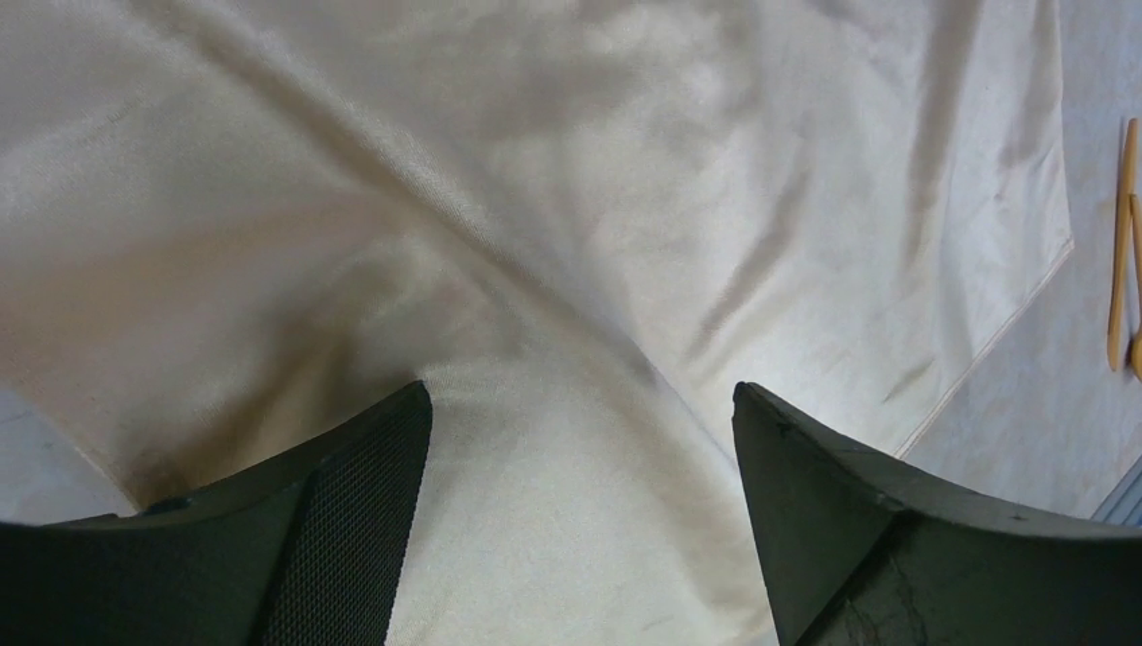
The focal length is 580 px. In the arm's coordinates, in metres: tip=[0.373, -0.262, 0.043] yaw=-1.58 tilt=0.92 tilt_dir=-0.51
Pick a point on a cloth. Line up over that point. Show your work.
Cloth: at (585, 209)
Spot straight below the gripper: (531, 380)
Error right in the image ≈ 0.017 m
Error up in the image ≈ 0.051 m
Image right, in the arm's axes = (cos(yaw), sin(yaw)) = (cos(-1.58), sin(-1.58)) = (-0.009, -1.000)
Image up, in the arm's axes = (-sin(yaw), cos(yaw)) = (1.000, -0.009)
Move = error right · image right + error up · image up = 0.017 · (-0.009, -1.000) + 0.051 · (1.000, -0.009) = (0.051, -0.017) m
Target = tip + move = (0.373, -0.262) + (0.051, -0.017) = (0.424, -0.279) m
Distance to move = √(0.051² + (-0.017)²) = 0.054 m
Lined up before the move (within 0.02 m)? 0.054 ≥ 0.02, so no
